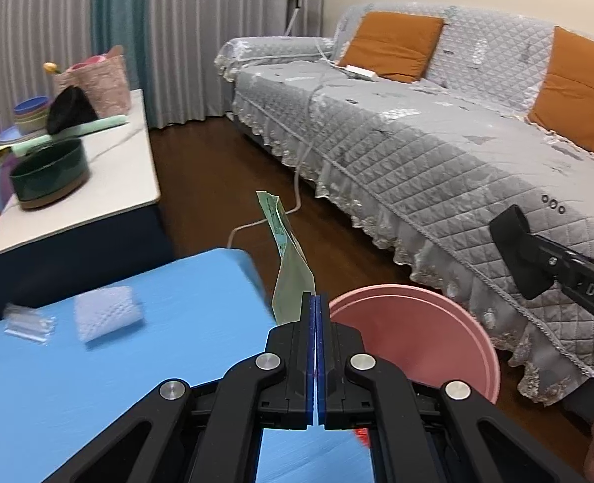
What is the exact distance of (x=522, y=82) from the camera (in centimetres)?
78.4

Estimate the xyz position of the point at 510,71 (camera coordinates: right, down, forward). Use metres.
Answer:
(0.806, -0.640, 0.816)

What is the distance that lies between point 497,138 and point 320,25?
6.577 feet

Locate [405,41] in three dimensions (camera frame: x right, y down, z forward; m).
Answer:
(0.482, -0.900, 1.106)

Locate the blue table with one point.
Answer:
[67, 388]

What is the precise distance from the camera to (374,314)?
42.8 cm

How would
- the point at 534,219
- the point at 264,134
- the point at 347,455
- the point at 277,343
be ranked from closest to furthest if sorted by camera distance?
the point at 277,343 < the point at 347,455 < the point at 534,219 < the point at 264,134

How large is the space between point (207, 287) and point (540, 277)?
1.137 ft

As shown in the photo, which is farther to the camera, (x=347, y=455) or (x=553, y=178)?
(x=553, y=178)

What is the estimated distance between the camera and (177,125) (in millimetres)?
1967

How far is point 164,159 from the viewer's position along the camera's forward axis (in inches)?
58.56

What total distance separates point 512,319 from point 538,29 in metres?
1.058

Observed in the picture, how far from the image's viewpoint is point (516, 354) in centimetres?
48.3

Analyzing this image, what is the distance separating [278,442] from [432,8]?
162.4cm

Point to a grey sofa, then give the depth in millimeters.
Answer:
[464, 159], 505 millimeters

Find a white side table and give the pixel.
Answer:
(92, 198)

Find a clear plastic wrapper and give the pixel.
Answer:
[28, 325]

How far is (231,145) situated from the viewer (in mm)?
1618

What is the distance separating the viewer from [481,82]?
93.8 centimetres

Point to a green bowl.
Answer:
[50,174]

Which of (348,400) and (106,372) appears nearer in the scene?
(348,400)

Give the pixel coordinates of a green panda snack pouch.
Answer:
(288, 263)

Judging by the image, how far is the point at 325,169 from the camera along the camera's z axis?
0.937 metres
